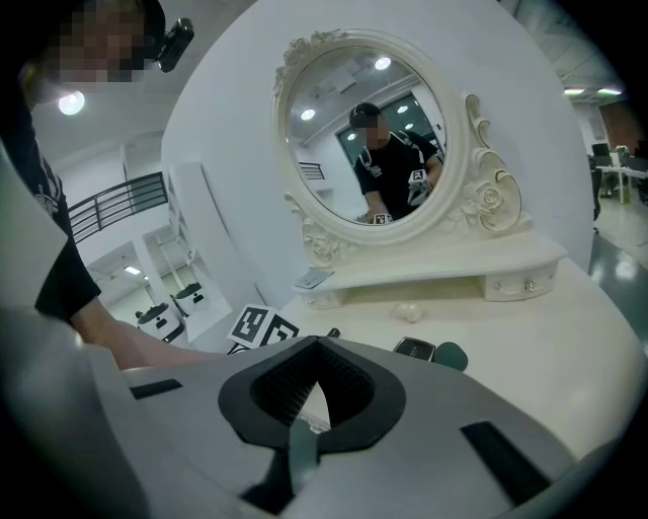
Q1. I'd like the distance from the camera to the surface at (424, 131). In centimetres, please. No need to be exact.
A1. 26 centimetres

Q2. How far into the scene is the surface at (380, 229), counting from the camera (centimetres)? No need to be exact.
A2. 40 centimetres

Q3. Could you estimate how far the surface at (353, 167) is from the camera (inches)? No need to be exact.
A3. 16 inches

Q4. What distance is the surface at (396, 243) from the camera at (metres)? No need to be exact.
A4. 0.40 metres

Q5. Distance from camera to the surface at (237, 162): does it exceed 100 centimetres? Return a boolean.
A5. False

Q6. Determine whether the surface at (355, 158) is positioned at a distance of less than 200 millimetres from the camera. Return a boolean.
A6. False

